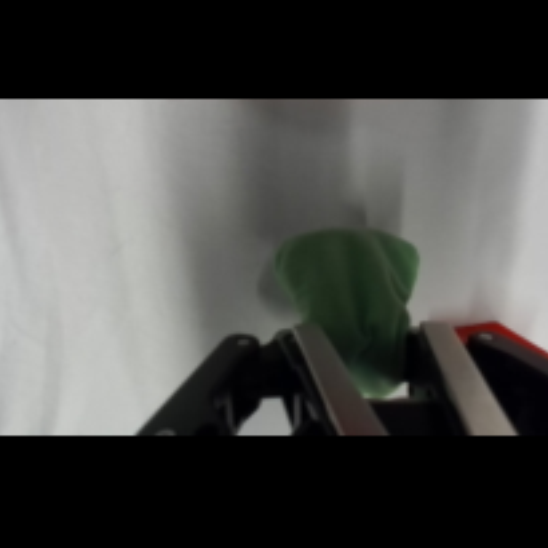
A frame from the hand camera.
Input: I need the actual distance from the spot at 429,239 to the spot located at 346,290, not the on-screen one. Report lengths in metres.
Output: 0.127 m
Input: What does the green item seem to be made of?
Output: It seems to be made of soft fabric.
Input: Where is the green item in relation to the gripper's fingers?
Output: The green item is between the gripper's two fingers.
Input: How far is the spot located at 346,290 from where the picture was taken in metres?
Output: 0.130 m
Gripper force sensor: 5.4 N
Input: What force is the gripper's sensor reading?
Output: The gripper's force sensor reads 5.4 N.
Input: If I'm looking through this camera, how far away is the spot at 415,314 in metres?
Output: 0.241 m
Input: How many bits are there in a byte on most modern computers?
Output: Eight bits
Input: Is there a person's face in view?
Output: No, there isn't.
